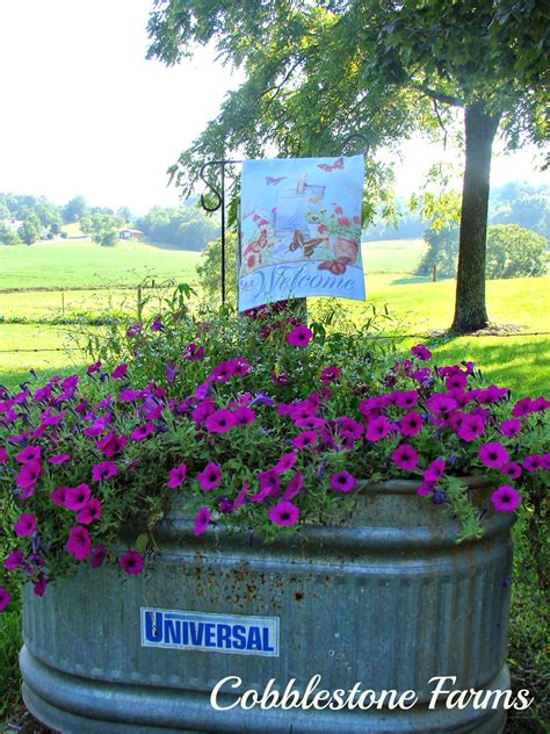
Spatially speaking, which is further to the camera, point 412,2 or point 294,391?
point 412,2

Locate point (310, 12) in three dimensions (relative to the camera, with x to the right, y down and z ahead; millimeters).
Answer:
(637, -6379, 13805)

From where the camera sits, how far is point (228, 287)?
1367 centimetres

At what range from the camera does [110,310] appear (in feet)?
9.65

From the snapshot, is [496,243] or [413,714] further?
[496,243]

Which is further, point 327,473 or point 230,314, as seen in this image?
point 230,314

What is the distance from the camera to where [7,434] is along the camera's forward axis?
2.07 m

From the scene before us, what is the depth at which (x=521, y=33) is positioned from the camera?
4.82 meters

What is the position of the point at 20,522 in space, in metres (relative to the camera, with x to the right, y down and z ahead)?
(-0.59, 0.36, 1.78)

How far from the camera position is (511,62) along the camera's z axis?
5.38m

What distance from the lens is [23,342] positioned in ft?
50.3

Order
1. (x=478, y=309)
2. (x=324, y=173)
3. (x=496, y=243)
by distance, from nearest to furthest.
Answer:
(x=324, y=173) → (x=478, y=309) → (x=496, y=243)

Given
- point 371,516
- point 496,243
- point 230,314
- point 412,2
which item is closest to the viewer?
point 371,516

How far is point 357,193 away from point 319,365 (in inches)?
52.8

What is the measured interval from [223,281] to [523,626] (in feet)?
6.22

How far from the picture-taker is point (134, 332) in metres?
2.59

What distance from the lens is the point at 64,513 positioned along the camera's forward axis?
6.00 feet

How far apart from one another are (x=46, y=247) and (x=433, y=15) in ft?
228

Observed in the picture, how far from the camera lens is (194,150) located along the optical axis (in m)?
14.0

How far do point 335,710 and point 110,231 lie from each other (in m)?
75.9

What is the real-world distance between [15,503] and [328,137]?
36.6 ft

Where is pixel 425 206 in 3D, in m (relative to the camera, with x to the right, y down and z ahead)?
(3.34, -3.57, 17.03)

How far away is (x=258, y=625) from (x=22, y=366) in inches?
376
